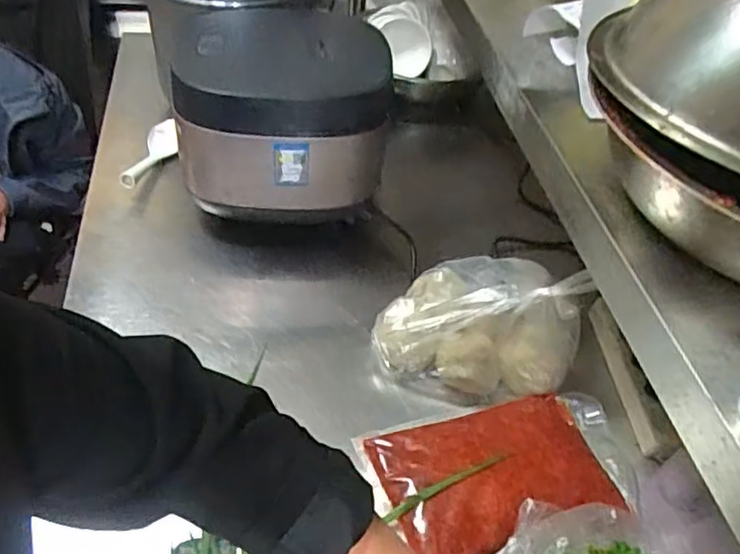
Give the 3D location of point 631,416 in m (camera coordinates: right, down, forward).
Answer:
(0.305, 0.166, 0.765)

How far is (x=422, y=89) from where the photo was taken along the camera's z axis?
114.9cm

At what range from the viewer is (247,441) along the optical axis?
0.37 metres

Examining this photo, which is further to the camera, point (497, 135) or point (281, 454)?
point (497, 135)

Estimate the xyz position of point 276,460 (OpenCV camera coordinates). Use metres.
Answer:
(-0.059, 0.116, 0.384)

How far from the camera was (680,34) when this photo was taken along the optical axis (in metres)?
0.43

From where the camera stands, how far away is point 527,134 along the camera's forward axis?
574mm

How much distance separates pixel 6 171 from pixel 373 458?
106.3 cm

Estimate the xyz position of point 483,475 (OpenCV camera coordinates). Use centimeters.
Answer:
(11.9, 21.1, 66.6)

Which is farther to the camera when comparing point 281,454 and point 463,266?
point 463,266

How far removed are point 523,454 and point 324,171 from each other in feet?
1.41

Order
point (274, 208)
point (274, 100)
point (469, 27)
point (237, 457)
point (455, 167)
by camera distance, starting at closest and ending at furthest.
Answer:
1. point (237, 457)
2. point (274, 100)
3. point (274, 208)
4. point (469, 27)
5. point (455, 167)

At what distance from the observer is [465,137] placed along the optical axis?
3.990 ft

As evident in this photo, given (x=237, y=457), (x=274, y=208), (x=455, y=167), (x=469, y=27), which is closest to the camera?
(x=237, y=457)

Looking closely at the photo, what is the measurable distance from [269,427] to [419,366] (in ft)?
1.25

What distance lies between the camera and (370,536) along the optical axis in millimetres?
407

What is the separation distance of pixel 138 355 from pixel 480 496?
1.439 feet

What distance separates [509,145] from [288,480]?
96.8 cm

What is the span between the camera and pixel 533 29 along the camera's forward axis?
2.220 ft

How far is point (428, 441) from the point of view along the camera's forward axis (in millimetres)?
697

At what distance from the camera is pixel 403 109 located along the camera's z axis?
117.3 cm

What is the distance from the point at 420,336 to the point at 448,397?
84 millimetres

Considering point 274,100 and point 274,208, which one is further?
point 274,208
